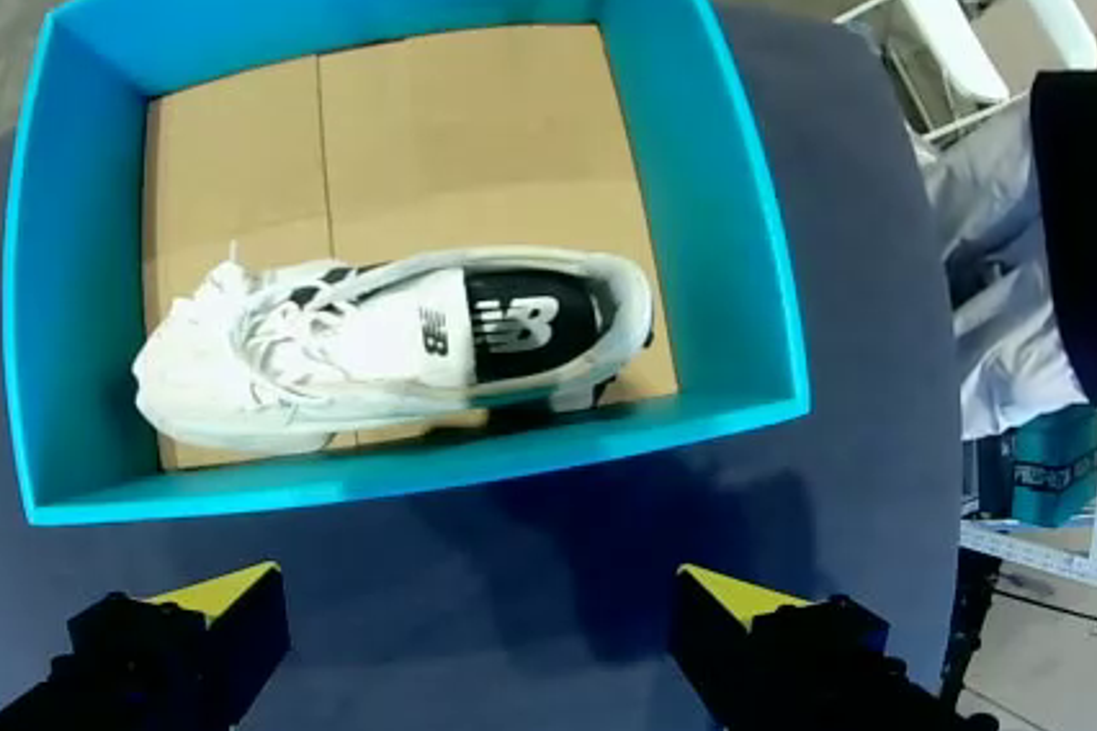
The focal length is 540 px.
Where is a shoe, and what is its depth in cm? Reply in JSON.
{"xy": [294, 356], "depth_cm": 24.6}
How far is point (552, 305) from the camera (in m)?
0.29
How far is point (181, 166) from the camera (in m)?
0.33
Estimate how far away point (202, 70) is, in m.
0.31
